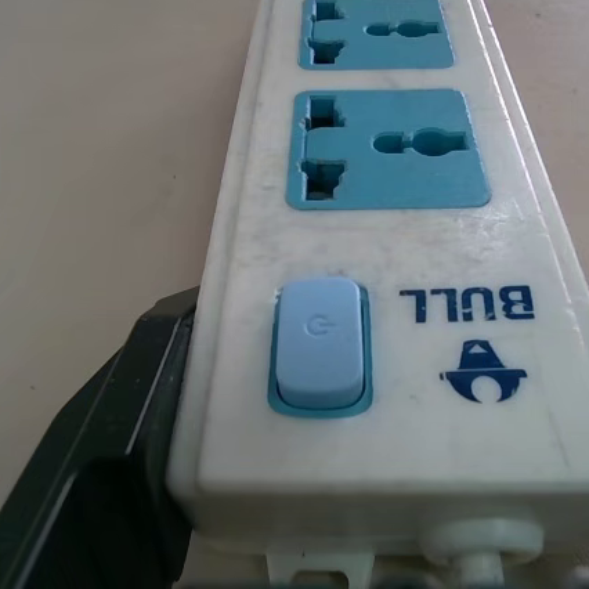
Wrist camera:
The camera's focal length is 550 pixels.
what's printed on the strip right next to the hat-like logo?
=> The word BULL
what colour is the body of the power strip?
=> The power strip's body is white.
Judging by the image, how wide do you think the blue switch at [318, 344] is? I need it in m. Tell me briefly.
=> 0.013 m, roughly.
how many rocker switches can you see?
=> There is one rocker switch.
Please compute the straight-line distance between the blue switch at [318, 344] and the strip at [404, 271]. I need it in m. Answer in a sentence.
=> The distance is about 0.017 m.
